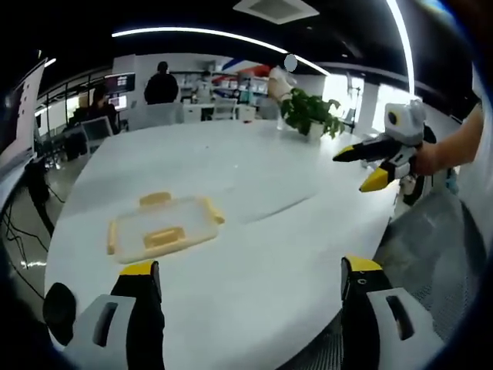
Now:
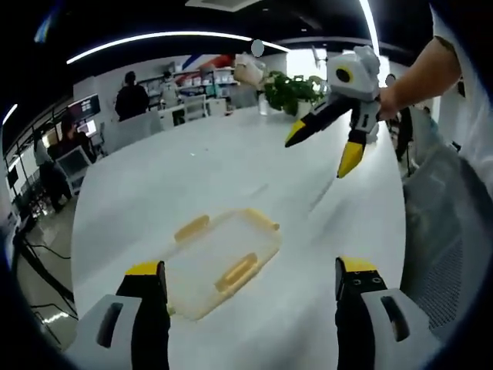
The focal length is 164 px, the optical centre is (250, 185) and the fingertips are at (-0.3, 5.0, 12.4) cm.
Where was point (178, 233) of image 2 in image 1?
[142, 199]
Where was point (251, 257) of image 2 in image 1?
[178, 230]
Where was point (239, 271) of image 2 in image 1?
[164, 237]
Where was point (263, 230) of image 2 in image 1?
[207, 219]
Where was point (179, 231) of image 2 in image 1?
[142, 198]
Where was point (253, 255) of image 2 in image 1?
[180, 229]
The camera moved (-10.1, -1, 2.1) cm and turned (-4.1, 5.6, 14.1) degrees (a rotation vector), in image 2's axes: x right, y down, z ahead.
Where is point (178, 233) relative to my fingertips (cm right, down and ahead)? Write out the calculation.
In image 1: (142, 199)
Lens distortion: too large to triangulate
Estimated depth ≈ 19.9 cm
Right of the camera ≈ -9.8 cm
Down from the camera ≈ 6.4 cm
From the fingertips = (right, down, depth) − fingertips = (-9.8, 6.4, 19.9) − (-0.3, 5.0, 12.4) = (-9.5, 1.4, 7.5) cm
Would closing now pinch that exact spot? no
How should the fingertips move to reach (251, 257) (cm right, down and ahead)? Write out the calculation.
In image 1: (178, 230)
Lens distortion: too large to triangulate
Estimated depth ≈ 17.0 cm
Right of the camera ≈ 0.1 cm
Down from the camera ≈ 8.1 cm
From the fingertips = (right, down, depth) − fingertips = (0.1, 8.1, 17.0) − (-0.3, 5.0, 12.4) = (0.4, 3.1, 4.6) cm
Would closing now pinch that exact spot? no
